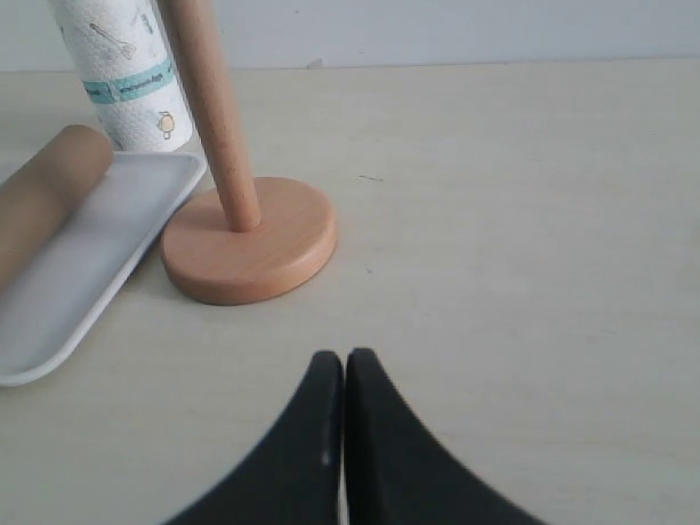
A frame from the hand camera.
the surface at (512, 499) distance to camera: 26.2 cm
viewer distance to the surface at (227, 210): 39.3 cm
relative depth the surface at (660, 93) wrt the surface at (291, 474): 46.6 cm
viewer distance to the surface at (475, 290): 36.6 cm
the surface at (70, 167) depth from viewpoint: 47.1 cm
the surface at (278, 176) camera range: 49.9 cm
